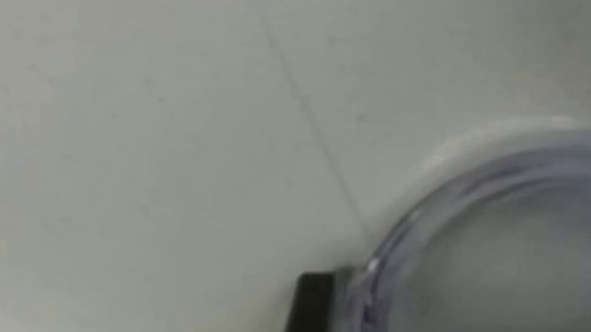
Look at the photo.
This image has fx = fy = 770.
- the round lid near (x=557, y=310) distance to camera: 15.3 cm
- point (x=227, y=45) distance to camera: 14.5 cm
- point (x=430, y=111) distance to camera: 14.6 cm
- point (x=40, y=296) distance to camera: 17.2 cm
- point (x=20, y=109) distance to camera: 15.4 cm
